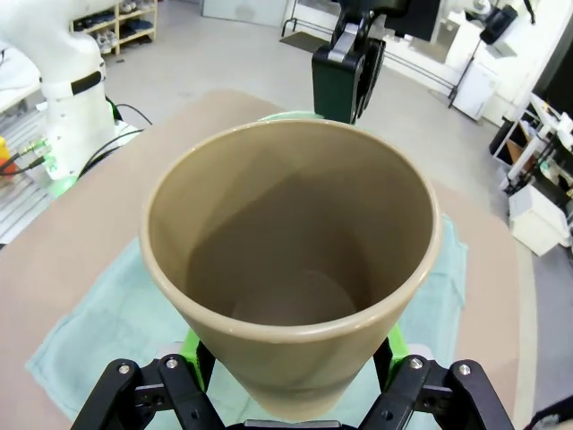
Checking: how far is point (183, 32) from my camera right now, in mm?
2908 millimetres

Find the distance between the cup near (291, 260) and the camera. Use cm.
15.4 centimetres

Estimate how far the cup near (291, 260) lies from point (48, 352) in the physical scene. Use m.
0.234 metres

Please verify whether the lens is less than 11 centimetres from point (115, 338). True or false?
False

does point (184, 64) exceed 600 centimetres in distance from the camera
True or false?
False

